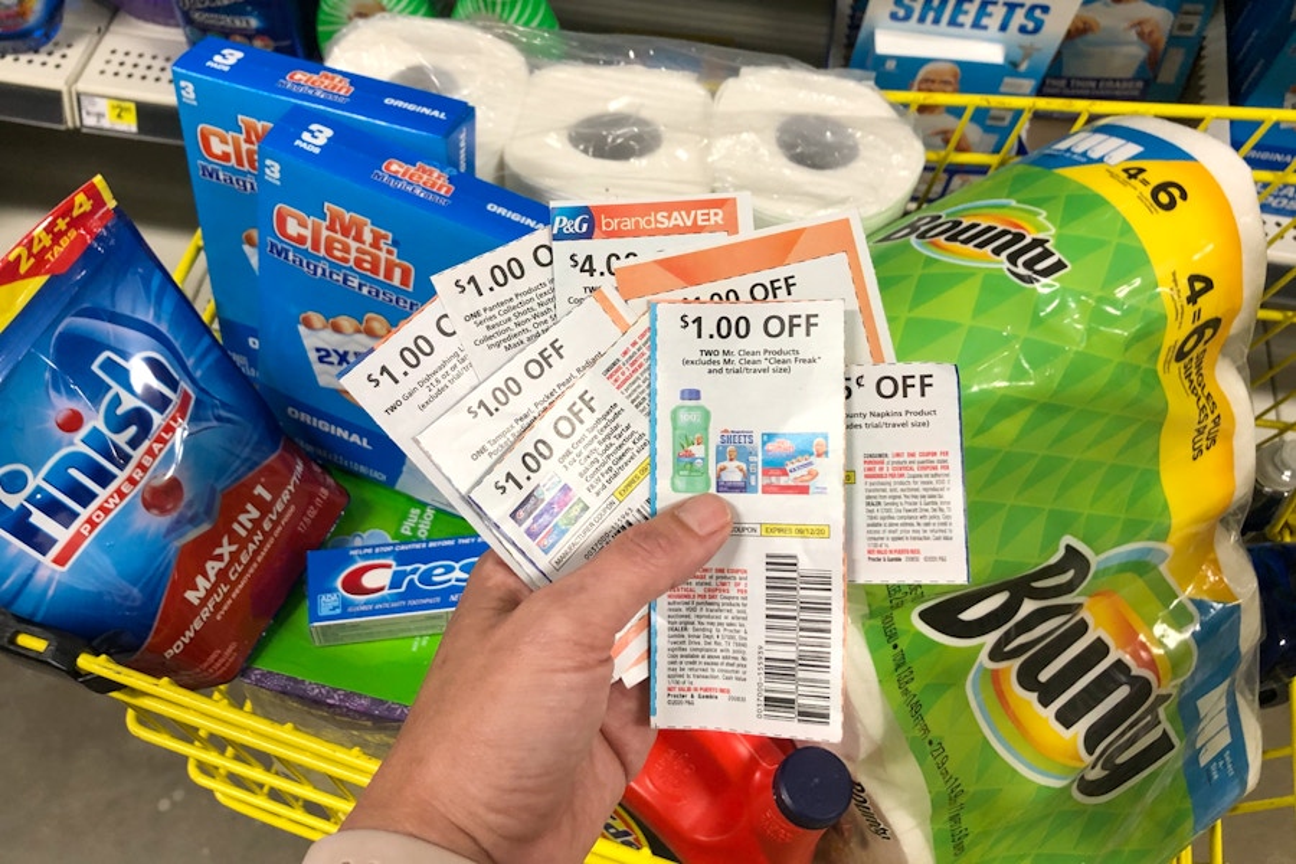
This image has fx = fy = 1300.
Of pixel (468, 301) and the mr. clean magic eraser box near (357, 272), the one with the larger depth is the mr. clean magic eraser box near (357, 272).
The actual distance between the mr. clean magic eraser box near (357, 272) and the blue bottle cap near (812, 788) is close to 32.7 cm.
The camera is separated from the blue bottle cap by 51.4 cm.
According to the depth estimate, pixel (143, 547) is 61.4 cm from the camera.
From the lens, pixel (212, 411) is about 65.1 cm away.
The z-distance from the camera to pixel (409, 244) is 61.1 cm.
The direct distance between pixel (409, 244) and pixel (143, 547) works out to 19.0 cm.
